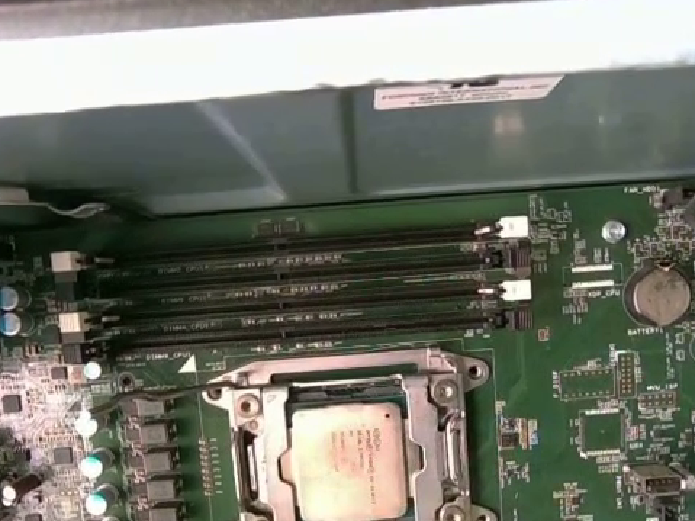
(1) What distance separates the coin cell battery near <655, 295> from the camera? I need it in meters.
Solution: ~0.199 meters.
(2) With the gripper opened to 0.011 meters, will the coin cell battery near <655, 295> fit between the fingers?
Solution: Nope.
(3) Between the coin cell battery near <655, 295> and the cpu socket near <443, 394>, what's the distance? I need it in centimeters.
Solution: ~8.2 centimeters.
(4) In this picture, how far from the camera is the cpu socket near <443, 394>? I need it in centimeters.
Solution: ~20.2 centimeters.
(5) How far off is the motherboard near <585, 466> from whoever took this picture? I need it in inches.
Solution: ~8.3 inches.
